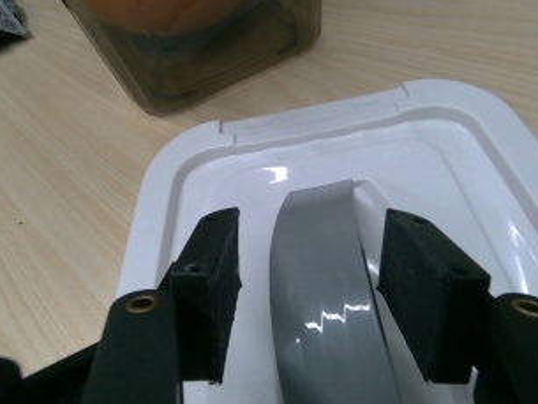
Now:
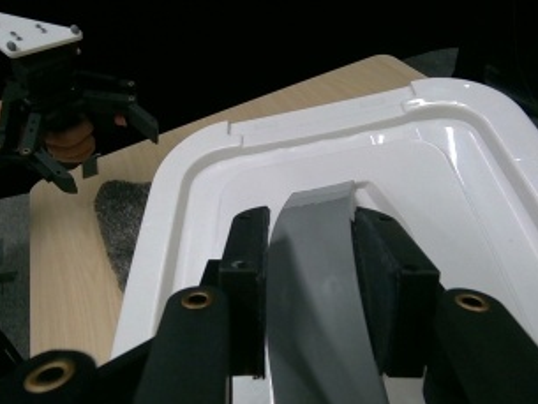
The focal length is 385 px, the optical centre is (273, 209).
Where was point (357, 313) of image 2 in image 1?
moved
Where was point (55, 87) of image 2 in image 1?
out of view
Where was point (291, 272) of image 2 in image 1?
moved
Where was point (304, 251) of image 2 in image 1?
moved
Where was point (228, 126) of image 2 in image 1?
moved
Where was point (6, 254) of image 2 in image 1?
out of view
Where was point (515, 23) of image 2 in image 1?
out of view
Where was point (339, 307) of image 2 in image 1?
moved
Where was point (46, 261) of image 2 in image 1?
out of view
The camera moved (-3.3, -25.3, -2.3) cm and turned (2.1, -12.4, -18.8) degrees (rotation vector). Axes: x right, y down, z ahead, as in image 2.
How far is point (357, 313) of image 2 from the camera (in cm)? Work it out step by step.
Same point in image 1: it moved, so can't triangulate
Estimated depth ≈ 7.5 cm
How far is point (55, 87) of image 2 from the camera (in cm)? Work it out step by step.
Same point in image 1: out of view, so can't triangulate
Estimated depth ≈ 35.6 cm
